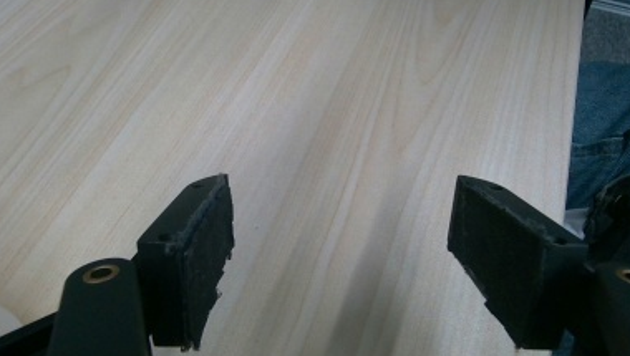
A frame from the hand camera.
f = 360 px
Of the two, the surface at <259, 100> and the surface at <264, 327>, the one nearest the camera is the surface at <264, 327>.
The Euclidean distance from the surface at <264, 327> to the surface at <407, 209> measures 7.1 cm.
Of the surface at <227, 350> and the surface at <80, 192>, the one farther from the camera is the surface at <80, 192>.
